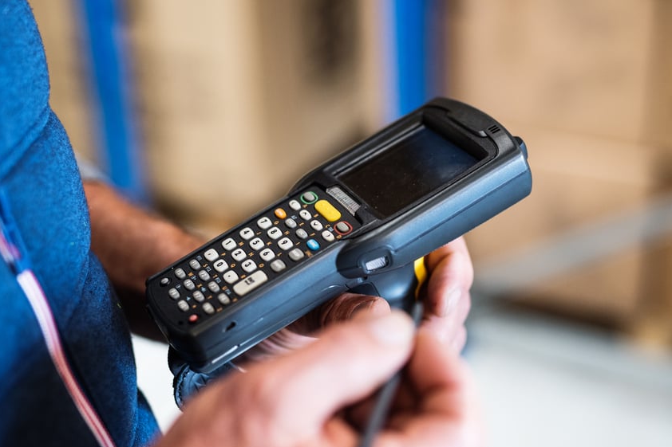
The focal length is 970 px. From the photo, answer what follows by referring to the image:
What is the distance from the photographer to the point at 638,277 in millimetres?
1572

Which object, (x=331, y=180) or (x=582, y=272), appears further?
(x=582, y=272)

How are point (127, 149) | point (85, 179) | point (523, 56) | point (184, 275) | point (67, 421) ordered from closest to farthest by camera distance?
1. point (67, 421)
2. point (184, 275)
3. point (85, 179)
4. point (523, 56)
5. point (127, 149)

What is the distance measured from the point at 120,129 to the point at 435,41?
2.08 feet

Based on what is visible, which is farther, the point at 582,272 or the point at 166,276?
the point at 582,272

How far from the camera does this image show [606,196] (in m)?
1.55

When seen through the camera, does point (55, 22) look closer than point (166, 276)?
No

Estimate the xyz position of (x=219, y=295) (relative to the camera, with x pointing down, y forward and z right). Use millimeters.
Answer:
(42, 565, -68)

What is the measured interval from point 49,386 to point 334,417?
0.15 m

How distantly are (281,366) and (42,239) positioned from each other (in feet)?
0.48

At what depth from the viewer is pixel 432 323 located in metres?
0.61

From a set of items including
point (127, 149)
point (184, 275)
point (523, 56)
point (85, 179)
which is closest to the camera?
point (184, 275)

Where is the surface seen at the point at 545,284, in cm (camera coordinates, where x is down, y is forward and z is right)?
(10, 165, 36)

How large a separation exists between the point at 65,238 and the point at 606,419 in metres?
1.19

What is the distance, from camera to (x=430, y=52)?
163cm

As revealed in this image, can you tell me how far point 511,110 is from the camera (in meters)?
1.59

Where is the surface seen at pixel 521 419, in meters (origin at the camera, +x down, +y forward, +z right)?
(0.31, 1.50, 0.29)

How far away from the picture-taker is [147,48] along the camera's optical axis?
1.78 m

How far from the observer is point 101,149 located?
1.92 metres

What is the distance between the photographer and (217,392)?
42cm

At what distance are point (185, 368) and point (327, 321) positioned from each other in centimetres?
9

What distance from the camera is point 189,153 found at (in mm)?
1845

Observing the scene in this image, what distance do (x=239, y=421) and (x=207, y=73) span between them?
1390 mm
